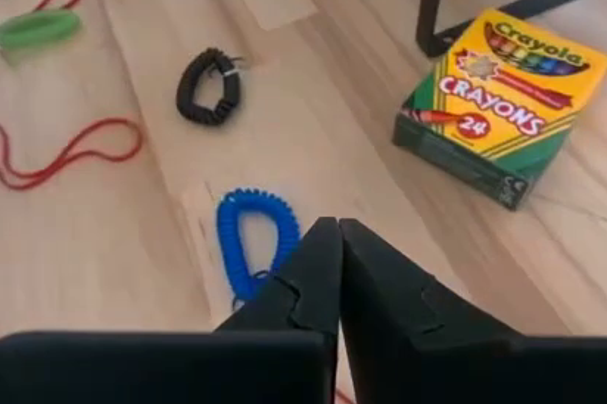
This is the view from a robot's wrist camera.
the crayon box at pixel x=485, y=120 span across: 2.8 inches
lens-to-blue coil distance: 9.7 inches
the crayon box at pixel x=485, y=120 distance from viewpoint: 9.1 inches
3D distance between the crayon box at pixel x=485, y=120 and the blue coil at pixel x=246, y=201: 4.9 inches
